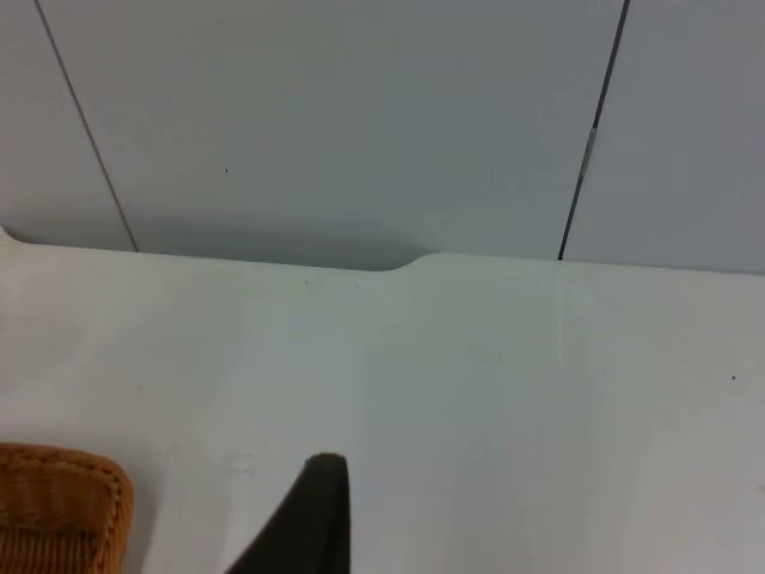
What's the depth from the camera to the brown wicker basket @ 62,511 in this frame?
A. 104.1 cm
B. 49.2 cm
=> B
